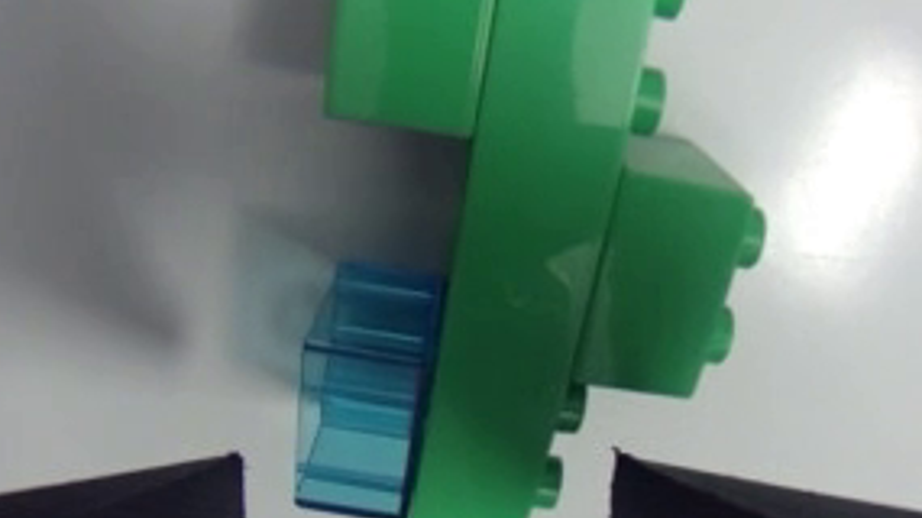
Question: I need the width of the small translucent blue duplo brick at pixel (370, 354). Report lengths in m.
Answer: 0.018 m

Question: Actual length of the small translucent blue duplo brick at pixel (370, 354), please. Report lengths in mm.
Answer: 38 mm

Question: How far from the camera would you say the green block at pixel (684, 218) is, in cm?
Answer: 9.0 cm

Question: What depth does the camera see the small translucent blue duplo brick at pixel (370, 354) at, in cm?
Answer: 10.6 cm

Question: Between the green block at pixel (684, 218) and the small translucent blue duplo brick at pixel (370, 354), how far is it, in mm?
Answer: 48 mm

